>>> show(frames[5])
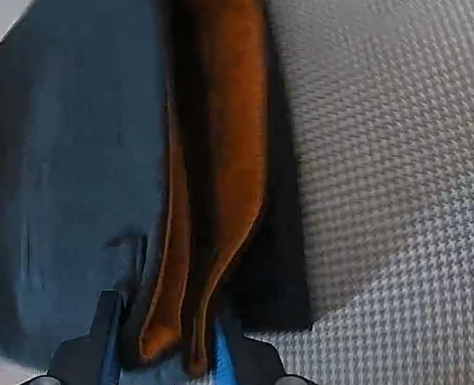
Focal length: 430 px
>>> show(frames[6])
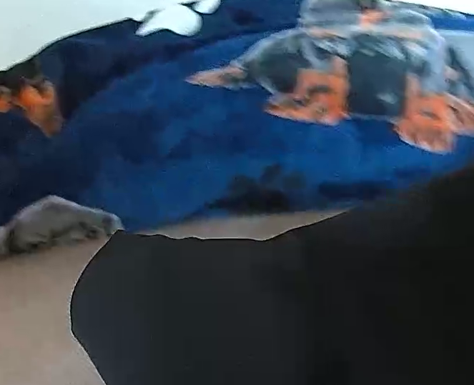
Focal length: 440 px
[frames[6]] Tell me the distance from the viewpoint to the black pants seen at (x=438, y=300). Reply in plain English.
The distance between the camera and the black pants seen at (x=438, y=300) comes out to 13.6 cm.
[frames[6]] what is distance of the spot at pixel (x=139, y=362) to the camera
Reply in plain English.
The image puts the spot at pixel (x=139, y=362) at a depth of 11.2 cm.
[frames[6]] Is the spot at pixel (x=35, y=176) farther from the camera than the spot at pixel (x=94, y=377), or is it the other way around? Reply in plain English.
Of the spot at pixel (x=35, y=176) and the spot at pixel (x=94, y=377), the one with the larger depth is the spot at pixel (x=35, y=176).
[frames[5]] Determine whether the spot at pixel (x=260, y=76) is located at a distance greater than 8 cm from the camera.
Yes.
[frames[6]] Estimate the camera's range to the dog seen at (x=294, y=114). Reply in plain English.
As far as I can tell, the dog seen at (x=294, y=114) is 33.8 cm from the camera.
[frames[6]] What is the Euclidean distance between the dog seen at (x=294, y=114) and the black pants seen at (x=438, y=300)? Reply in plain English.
In the real scene, the dog seen at (x=294, y=114) and the black pants seen at (x=438, y=300) are separated by 22.5 cm, point to point.
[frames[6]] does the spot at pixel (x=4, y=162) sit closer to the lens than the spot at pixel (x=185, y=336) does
No.
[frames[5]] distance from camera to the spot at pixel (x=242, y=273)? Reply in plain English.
From the lens, the spot at pixel (x=242, y=273) is about 14.5 cm away.
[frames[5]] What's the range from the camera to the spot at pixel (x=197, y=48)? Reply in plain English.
From where the picture was taken, the spot at pixel (x=197, y=48) is about 16.2 cm away.
